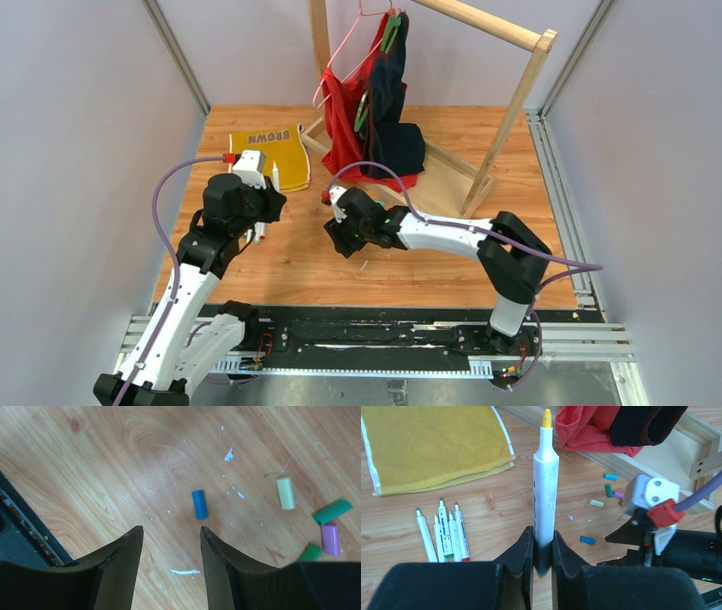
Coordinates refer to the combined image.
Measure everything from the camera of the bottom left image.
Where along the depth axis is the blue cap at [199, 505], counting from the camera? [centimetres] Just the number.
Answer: 19.0
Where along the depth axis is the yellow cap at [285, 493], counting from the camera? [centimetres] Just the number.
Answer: 17.4
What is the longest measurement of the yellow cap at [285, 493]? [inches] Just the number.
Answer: 1.3
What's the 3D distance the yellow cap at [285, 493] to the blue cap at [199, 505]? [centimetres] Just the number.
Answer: 8.3
